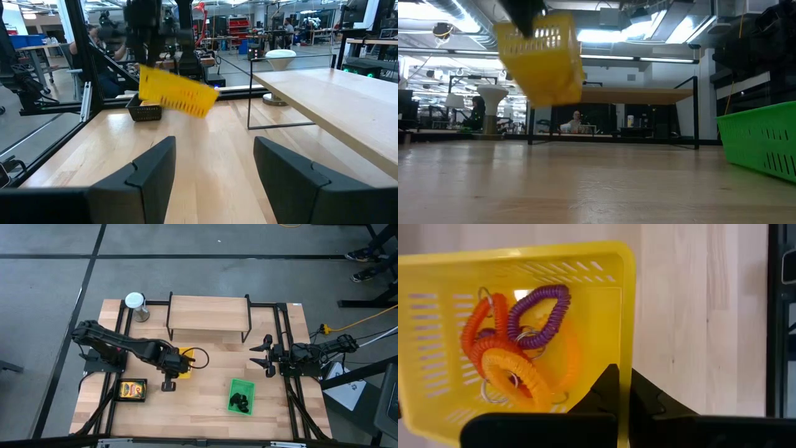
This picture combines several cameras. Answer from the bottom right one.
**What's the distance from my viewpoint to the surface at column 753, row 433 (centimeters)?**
About 3.6 centimeters from the camera.

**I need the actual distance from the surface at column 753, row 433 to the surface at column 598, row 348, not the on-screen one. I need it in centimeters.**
Looks like 13.5 centimeters.

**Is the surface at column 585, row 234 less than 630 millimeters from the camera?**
yes

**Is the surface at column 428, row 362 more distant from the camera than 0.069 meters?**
yes

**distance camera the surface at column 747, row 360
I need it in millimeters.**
That's 310 millimeters.

